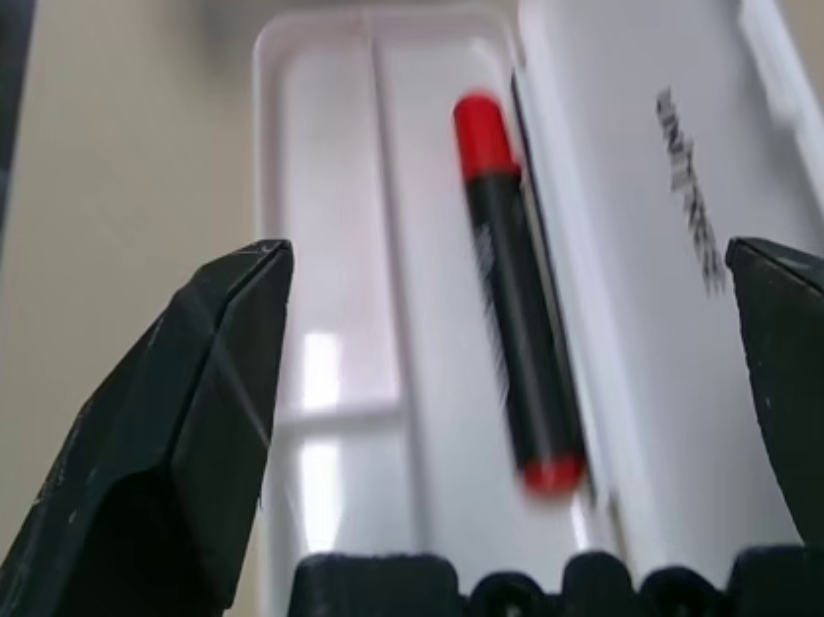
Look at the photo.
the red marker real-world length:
12.1 cm
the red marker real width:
1.6 cm
